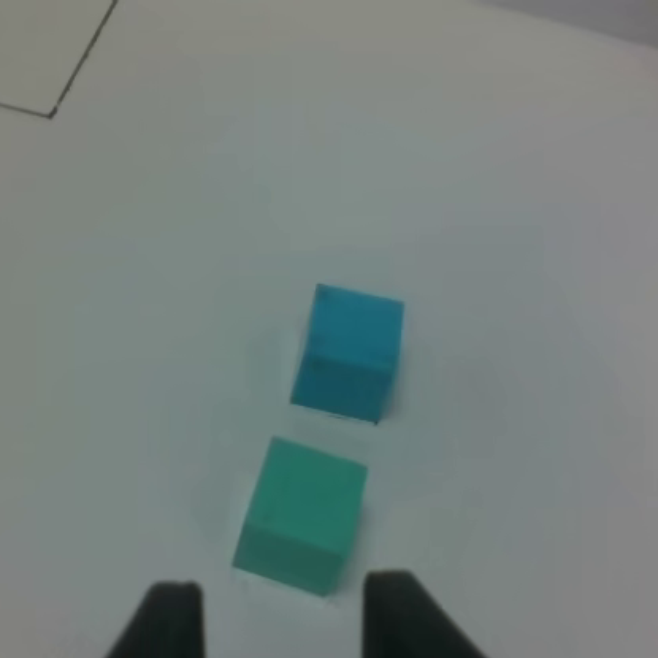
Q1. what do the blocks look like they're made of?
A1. They look like smooth plastic, or possibly painted wood.

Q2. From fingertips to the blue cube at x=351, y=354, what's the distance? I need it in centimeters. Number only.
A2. 29.2

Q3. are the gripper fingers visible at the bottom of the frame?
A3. yes, two dark tips

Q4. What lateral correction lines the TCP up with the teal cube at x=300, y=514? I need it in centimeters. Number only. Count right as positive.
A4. 2.0

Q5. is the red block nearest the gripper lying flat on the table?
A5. The block nearest the gripper is green, not red, and it's resting on the table.

